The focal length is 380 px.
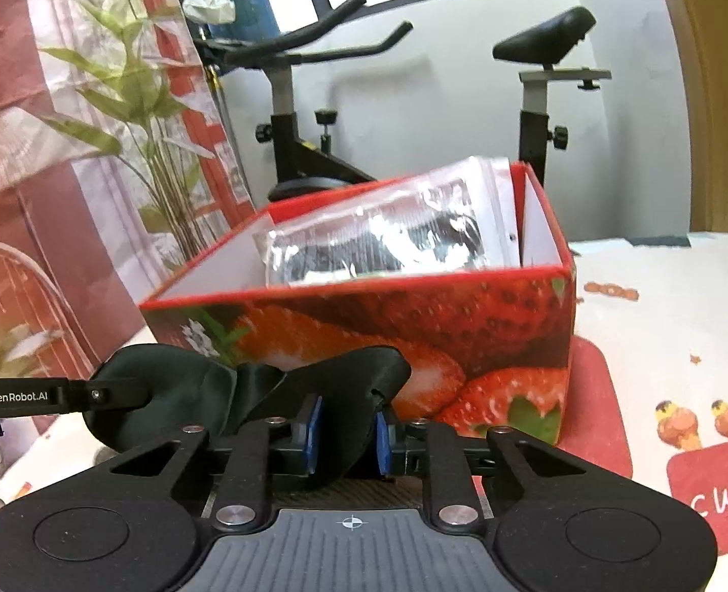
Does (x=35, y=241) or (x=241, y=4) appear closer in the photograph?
(x=35, y=241)

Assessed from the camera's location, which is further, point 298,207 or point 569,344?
point 298,207

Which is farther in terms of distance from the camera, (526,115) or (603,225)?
(603,225)

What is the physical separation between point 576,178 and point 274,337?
1045mm

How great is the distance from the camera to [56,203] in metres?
0.407

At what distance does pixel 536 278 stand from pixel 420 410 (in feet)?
0.365

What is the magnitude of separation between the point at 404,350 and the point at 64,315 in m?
0.503

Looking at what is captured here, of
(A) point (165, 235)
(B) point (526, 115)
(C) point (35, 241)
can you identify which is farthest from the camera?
(B) point (526, 115)

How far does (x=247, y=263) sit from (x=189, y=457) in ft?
1.110

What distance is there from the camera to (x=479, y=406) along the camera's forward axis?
8.14 inches

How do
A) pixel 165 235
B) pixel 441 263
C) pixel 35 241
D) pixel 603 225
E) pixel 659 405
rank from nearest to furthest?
1. pixel 659 405
2. pixel 441 263
3. pixel 35 241
4. pixel 165 235
5. pixel 603 225

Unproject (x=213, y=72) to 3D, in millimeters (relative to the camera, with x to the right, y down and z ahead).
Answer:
(-497, -761, 1042)

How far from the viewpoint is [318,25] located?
19.98 inches

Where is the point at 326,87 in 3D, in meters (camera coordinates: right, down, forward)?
(-0.110, -0.639, 1.030)

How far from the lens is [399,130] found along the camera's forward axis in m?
1.037

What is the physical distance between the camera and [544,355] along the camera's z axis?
0.176 m

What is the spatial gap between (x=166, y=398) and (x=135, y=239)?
47.0 centimetres

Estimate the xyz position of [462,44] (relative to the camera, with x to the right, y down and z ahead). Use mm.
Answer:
(274, -691, 848)

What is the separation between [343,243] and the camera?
1.252ft

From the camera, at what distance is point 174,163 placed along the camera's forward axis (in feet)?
2.065

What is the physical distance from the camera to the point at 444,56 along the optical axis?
2.887ft

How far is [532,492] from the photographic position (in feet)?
0.205

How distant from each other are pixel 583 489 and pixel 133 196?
2.264 ft
